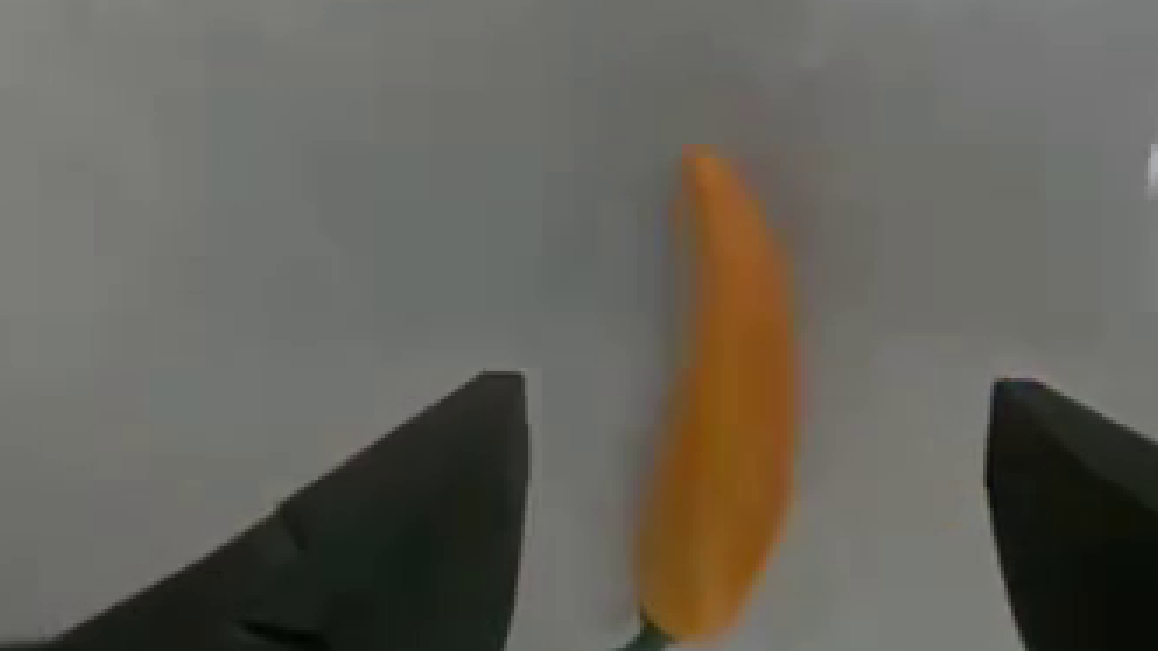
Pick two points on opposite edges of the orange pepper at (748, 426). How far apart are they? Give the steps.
Physical size ~ 1.5 cm
Opposite edges: (664, 412), (795, 434)
Apparent size = sqrt((795 - 664)**2 + (434 - 412)**2) = 133 px
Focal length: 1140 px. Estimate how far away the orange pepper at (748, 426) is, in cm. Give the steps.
Distance from the camera = focal length * physical size / apparent size = 1140 * 1.5 / 133 = 12.9 cm
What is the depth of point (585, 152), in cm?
12.1
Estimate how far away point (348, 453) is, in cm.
13.1
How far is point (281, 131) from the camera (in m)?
0.12
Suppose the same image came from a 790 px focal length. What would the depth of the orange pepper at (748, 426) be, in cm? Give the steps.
Distance from the camera = focal length * physical size / apparent size = 790 * 1.5 / 133 = 8.9 cm
